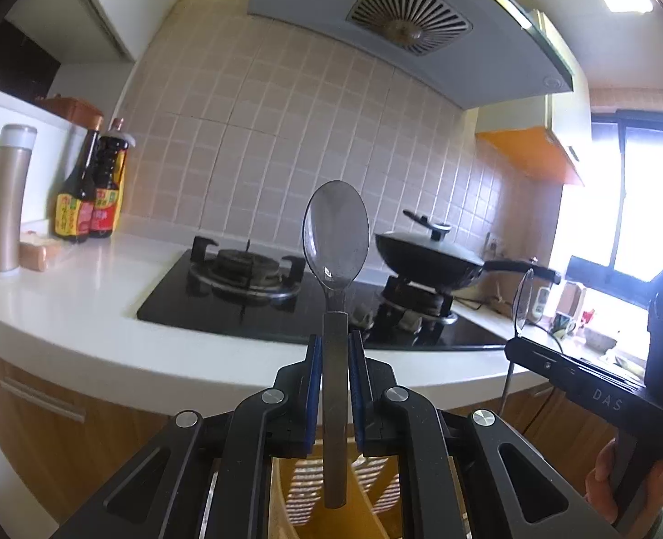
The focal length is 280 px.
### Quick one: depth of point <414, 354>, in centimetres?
38.6 centimetres.

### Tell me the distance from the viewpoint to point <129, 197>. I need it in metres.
0.623 metres.

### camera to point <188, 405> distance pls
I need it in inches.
8.1 inches.

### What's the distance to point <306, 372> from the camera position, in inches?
3.5 inches.

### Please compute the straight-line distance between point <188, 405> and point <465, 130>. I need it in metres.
1.205 metres.

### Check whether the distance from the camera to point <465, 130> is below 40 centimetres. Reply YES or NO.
NO.

